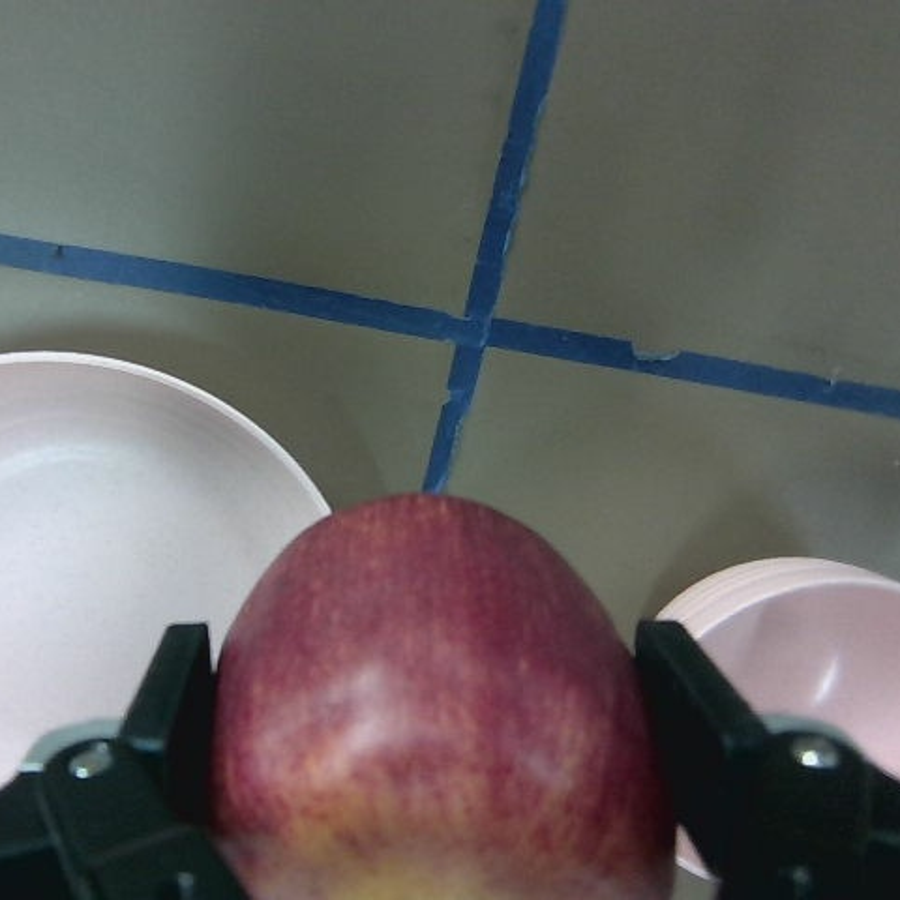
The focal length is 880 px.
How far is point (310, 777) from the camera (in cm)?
10.8
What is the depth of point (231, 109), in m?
0.271
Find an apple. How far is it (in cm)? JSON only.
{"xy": [432, 735], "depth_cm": 10.6}
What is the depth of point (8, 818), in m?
0.102
